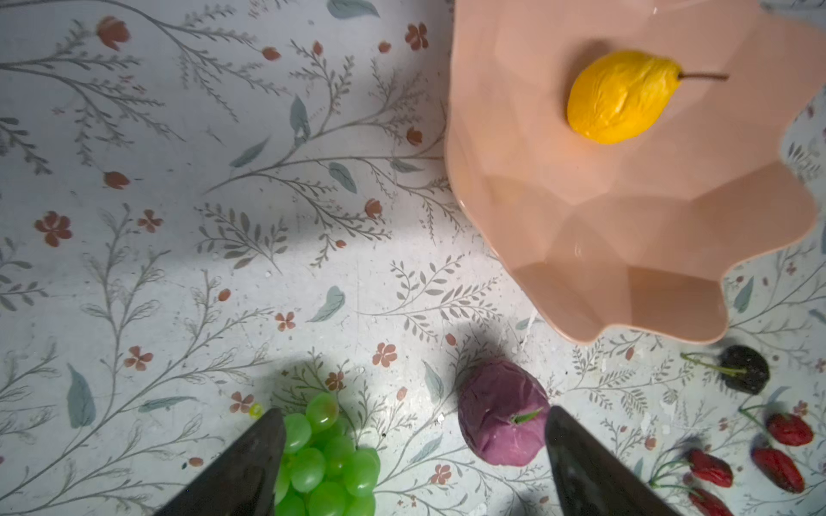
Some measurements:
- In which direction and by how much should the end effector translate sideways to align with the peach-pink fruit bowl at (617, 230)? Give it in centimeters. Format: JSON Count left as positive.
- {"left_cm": -15.4}
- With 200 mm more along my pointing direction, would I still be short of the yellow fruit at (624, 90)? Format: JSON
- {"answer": false}
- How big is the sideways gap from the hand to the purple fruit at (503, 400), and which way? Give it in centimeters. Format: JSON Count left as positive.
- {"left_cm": -5.5}
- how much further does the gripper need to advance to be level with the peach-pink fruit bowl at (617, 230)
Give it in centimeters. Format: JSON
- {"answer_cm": 13.7}
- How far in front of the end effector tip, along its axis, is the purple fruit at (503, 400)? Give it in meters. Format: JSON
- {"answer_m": 0.056}
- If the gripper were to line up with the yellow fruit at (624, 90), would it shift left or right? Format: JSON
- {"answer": "right"}
